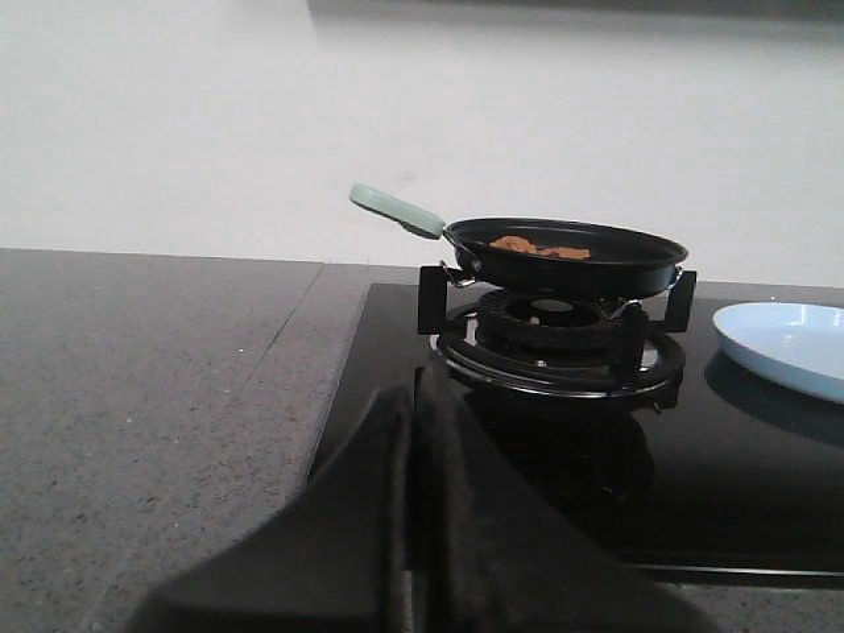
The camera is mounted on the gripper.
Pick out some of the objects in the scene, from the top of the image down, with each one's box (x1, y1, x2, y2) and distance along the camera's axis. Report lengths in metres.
black frying pan: [349, 185, 688, 301], 0.383 m
brown cooked food: [489, 235, 591, 260], 0.502 m
black gas stove: [129, 265, 844, 633], 0.094 m
light blue plate: [713, 302, 844, 404], 0.501 m

